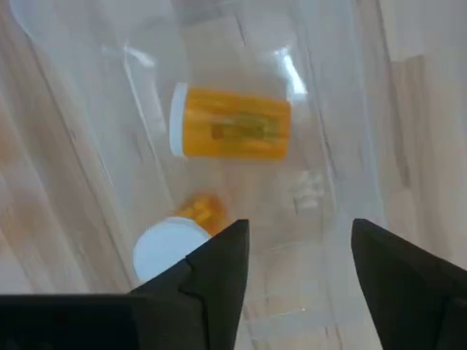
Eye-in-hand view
Operator: The white cap at <169, 241> — depth? (Unit: inches) Round it.
Robot: 7
Operator: how far is the white cap at <169, 241> from the white-capped orange pill bottle at <226, 124> in real life
(Unit: inches) Round it.
Robot: 3
Operator: Tell me if the white-capped orange pill bottle at <226, 124> would slide into a 0.88 inches opening without touching the sides.
Robot: No.
Operator: Longest visible extent of the white-capped orange pill bottle at <226, 124>? (Unit: inches) Round it.
Robot: 3
